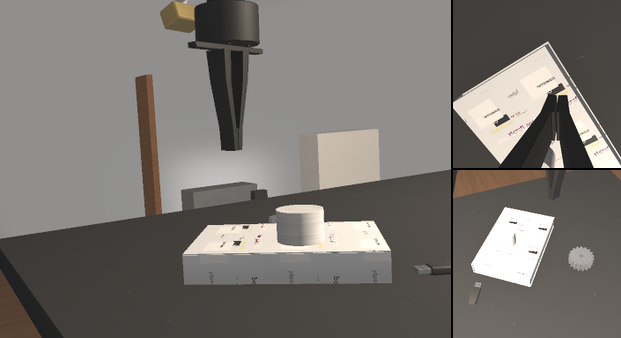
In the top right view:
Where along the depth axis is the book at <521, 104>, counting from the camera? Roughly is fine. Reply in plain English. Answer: The estimated depth of the book at <521, 104> from the camera is 26 centimetres.
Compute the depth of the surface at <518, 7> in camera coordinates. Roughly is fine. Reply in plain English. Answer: From where the picture was taken, the surface at <518, 7> is about 26 centimetres away.
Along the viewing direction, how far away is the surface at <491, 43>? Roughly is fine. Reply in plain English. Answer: The scene depth at the surface at <491, 43> is 28 centimetres.
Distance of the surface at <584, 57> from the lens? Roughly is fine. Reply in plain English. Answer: The estimated depth of the surface at <584, 57> from the camera is 26 centimetres.
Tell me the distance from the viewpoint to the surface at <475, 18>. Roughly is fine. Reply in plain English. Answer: The surface at <475, 18> is at a depth of 27 centimetres.
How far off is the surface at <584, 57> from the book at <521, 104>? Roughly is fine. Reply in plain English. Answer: The distance separating the book at <521, 104> and the surface at <584, 57> is roughly 9 centimetres.
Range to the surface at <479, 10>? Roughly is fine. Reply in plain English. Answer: The distance from the camera to the surface at <479, 10> is 27 centimetres.
